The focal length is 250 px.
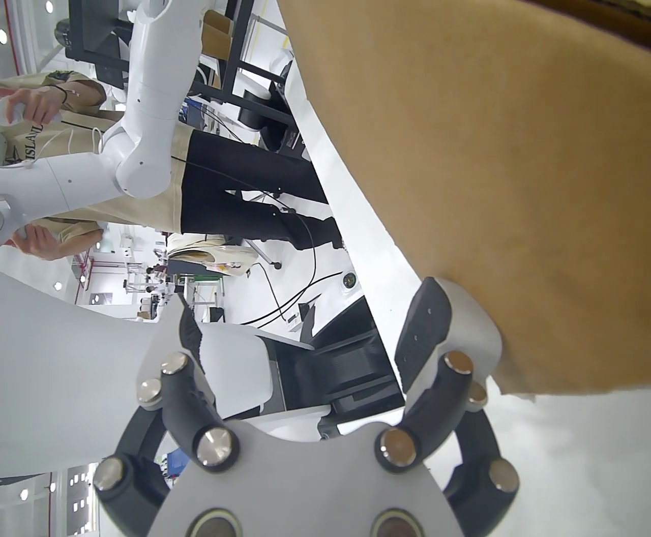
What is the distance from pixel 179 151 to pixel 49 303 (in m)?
0.557

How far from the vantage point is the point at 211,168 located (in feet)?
2.534

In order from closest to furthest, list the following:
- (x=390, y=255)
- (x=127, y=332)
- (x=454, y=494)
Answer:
(x=454, y=494), (x=390, y=255), (x=127, y=332)

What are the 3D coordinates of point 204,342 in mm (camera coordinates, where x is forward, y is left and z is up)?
(423, 192, -122)

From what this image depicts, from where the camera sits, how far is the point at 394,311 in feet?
0.855

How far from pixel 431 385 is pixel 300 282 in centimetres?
153.3

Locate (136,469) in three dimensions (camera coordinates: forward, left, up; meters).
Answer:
(0.062, 0.047, -0.052)

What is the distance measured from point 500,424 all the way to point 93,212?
0.939 meters

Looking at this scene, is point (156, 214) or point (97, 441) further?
point (156, 214)

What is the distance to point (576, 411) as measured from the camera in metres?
0.136

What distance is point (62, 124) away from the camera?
0.605m

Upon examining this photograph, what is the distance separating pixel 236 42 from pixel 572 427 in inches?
33.59

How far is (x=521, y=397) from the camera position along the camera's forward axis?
163mm

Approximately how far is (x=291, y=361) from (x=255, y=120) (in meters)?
1.295

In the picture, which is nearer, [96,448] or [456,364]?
[456,364]

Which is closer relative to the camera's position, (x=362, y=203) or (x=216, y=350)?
(x=362, y=203)

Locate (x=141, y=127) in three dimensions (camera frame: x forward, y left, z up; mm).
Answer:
(386, 289, 241)

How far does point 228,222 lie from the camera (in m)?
0.864

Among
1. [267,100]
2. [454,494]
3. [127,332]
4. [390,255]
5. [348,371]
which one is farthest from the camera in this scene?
[267,100]

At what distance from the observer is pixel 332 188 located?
1.194ft

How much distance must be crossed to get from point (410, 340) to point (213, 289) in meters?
3.524

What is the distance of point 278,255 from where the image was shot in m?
1.897

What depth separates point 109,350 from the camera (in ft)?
1.084
